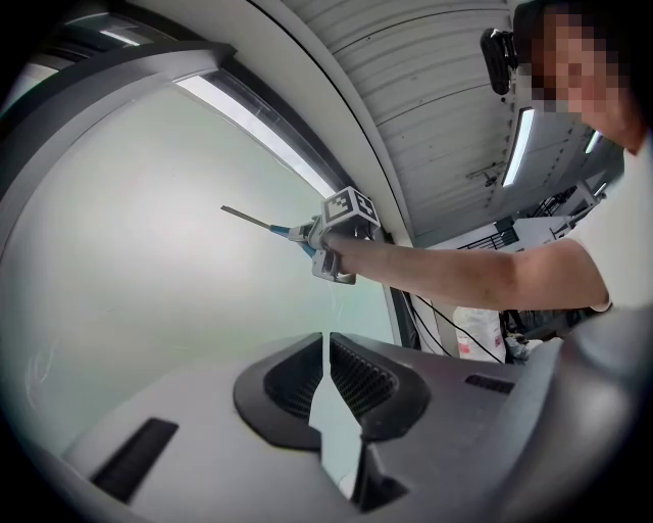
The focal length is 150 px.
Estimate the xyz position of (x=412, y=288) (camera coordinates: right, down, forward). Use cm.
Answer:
(13.7, 4.6, 21.6)

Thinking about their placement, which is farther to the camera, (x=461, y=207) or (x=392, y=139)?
(x=461, y=207)

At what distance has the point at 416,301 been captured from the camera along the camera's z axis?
1.842 meters

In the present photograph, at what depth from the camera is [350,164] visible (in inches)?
47.43

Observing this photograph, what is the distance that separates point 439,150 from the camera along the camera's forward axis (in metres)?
1.283

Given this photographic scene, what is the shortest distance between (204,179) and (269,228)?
0.202m

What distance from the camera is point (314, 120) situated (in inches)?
32.95

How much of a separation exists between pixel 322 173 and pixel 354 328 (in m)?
1.139

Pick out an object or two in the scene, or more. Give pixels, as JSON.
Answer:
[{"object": "ribbed grey ceiling", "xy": [439, 83]}, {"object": "long tube light", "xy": [520, 144]}, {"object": "white bag", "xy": [476, 336]}]

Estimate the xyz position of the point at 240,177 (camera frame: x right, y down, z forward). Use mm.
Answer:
(-231, -226, 369)

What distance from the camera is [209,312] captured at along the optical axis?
0.222 metres

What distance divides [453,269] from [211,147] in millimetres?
584

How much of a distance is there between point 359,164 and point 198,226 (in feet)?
4.405

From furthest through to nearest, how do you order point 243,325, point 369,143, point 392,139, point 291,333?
point 392,139 → point 369,143 → point 291,333 → point 243,325

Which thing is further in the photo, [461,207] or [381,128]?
[461,207]

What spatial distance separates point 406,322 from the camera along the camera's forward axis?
3.655 ft

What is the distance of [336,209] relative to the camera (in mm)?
254

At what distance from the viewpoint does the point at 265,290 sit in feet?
1.099
